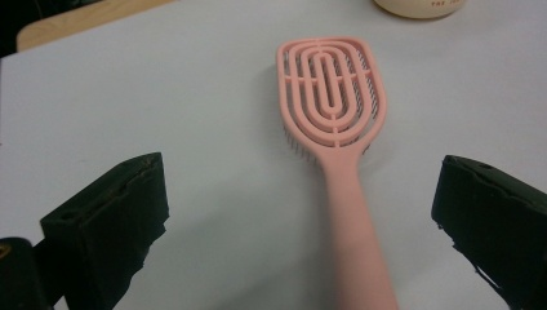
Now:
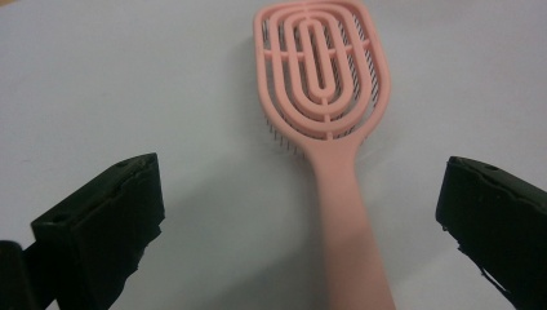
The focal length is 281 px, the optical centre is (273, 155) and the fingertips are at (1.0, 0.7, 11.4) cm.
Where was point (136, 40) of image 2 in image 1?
[175, 65]
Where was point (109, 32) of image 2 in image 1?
[152, 58]
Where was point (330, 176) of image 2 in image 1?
[337, 176]
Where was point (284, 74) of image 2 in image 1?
[301, 95]
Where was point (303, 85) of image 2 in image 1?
[316, 104]
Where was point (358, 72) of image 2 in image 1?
[361, 95]
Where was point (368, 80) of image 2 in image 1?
[369, 102]
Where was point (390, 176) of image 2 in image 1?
[388, 181]
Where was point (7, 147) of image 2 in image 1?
[66, 150]
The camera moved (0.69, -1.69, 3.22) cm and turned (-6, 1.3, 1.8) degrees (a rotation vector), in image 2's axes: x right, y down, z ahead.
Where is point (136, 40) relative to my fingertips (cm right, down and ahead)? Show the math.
Match in image 1: (175, 65)
Lens distortion: small
Without the rotation = (175, 65) rotated by (6, -1.3, -1.8) degrees = (160, 34)
Disparity in x = 160 − 136 = 24 px
Pixels from centre = 160 − 273 = -113 px
Depth = (focal length × move right − pixels from centre × move ahead) ÷ disparity = (281 × 0.69 − (-113) × 3.22) ÷ 24 = (193.89 − (-363.86)) ÷ 24 = 557.75 ÷ 24 = 23.2 cm
Right of the camera ≈ -11.5 cm
Down from the camera ≈ -9.5 cm
From the fingertips = (right, down, depth) − fingertips = (-11.5, -9.5, 23.2) − (1.0, 0.7, 11.4) = (-12.5, -10.2, 11.8) cm
Would closing now pinch that exact spot? no
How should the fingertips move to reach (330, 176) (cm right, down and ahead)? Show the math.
Match in image 1: (337, 176)
Lens distortion: small
Without the rotation = (337, 176) rotated by (6, -1.3, -1.8) degrees = (330, 145)
Disparity in y = 145 − 176 = -31 px
Pixels from centre = 145 − 155 = -10 px
Depth = (focal length × move down − pixels from centre × move ahead) ÷ disparity = (281 × (-1.69) − (-10) × 3.22) ÷ (-31) = (-474.89 − (-32.2)) ÷ (-31) = -442.69 ÷ (-31) = 14.3 cm
Right of the camera = (x − centre x) × depth ÷ focal length = (330 − 273) × 14.3 ÷ 281 = 2.9 cm
Down from the camera = (y − centre y) × depth ÷ focal length = (176 − 155) × 14.3 ÷ 281 = 1.1 cm
From the fingertips = (right, down, depth) − fingertips = (2.9, 1.1, 14.3) − (1.0, 0.7, 11.4) = (1.9, 0.4, 2.9) cm
Would closing now pinch that exact spot? no
